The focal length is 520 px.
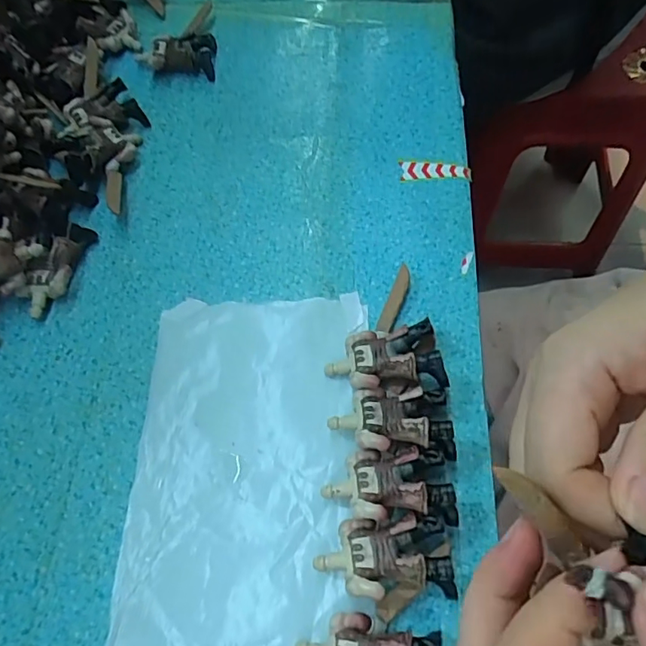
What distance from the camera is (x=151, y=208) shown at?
0.339m

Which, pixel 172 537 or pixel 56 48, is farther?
pixel 56 48

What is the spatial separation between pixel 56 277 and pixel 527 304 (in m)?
0.370

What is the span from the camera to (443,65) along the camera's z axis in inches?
15.40

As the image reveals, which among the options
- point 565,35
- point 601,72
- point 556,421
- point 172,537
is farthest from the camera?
point 601,72

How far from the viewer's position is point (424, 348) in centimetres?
28.6

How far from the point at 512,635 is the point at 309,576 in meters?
0.123

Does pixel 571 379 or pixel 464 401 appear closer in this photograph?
pixel 571 379

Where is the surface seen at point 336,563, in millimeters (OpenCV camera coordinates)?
(6, 108, 236)

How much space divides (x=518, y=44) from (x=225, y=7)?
14.08 inches

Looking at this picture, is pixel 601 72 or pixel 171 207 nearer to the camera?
pixel 171 207

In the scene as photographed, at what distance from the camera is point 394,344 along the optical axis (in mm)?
277

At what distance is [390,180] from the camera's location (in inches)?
13.60

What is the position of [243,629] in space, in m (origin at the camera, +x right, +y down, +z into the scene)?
(-0.035, 0.135, 0.232)

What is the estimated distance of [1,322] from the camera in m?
0.305

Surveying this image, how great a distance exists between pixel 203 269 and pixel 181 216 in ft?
0.142

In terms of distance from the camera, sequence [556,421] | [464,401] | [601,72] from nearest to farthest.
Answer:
[556,421] → [464,401] → [601,72]

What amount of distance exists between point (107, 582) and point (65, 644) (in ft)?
0.094

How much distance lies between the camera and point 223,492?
0.261 meters

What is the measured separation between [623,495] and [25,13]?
1.580ft

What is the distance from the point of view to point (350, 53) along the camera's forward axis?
1.297 feet

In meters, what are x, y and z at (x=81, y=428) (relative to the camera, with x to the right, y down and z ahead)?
(-0.127, 0.055, 0.277)

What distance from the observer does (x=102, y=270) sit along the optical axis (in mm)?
320
